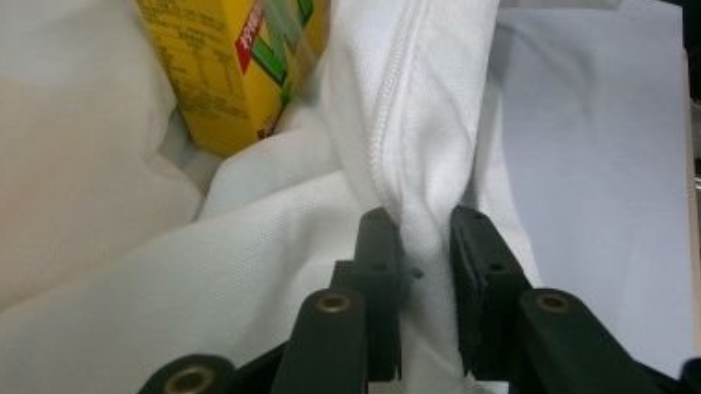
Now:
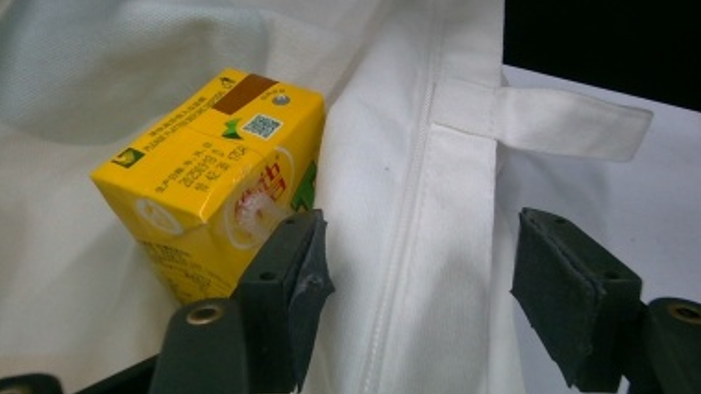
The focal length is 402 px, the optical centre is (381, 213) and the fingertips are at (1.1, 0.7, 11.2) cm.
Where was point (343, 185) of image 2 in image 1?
out of view
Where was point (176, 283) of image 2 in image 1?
[169, 52]
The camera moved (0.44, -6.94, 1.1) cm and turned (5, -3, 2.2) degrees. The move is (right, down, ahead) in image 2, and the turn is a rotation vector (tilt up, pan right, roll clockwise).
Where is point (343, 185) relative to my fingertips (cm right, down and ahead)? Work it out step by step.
Match in image 1: out of view, so can't triangulate
Estimated depth ≈ 10.8 cm
Right of the camera = (x - centre x) * depth / focal length = (343 - 381) * 10.8 / 402 = -1.0 cm
Down from the camera = (y - centre y) * depth / focal length = (185 - 213) * 10.8 / 402 = -0.8 cm
Offset = (right, down, depth) - fingertips = (-1.0, -0.8, 10.8) - (1.1, 0.7, 11.2) = (-2.1, -1.5, -0.4) cm
Between the fingers? maybe
